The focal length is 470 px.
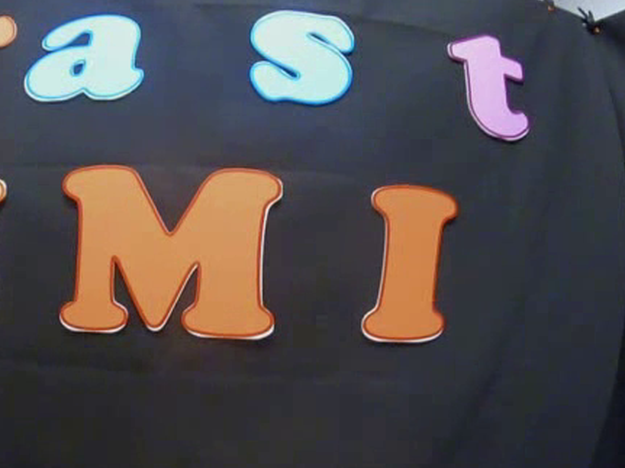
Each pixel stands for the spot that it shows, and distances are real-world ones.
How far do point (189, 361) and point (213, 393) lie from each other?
75 millimetres

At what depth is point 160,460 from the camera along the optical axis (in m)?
0.698

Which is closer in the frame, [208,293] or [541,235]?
[208,293]

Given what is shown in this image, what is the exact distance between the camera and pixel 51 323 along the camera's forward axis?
697mm

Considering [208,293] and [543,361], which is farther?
[543,361]

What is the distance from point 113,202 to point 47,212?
12.1 centimetres

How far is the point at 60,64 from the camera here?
74.3 centimetres

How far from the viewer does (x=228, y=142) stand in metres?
0.763

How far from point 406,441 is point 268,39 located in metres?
0.860

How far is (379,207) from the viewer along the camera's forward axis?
31.27 inches

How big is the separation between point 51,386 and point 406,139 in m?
0.791

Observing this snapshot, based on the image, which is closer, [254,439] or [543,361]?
[254,439]

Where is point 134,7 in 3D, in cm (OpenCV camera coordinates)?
(-30.6, -52.1, 77.6)

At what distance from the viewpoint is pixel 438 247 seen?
80.8 centimetres

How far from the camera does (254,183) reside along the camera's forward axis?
0.759 meters

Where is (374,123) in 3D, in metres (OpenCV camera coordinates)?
(0.112, -0.223, 0.810)

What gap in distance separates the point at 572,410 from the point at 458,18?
0.948 meters

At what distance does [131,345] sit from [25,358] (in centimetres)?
20.4

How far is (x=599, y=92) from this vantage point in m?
0.922

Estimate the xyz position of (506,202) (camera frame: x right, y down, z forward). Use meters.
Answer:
(0.364, -0.083, 0.846)

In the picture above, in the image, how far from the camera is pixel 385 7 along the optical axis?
85.4 cm
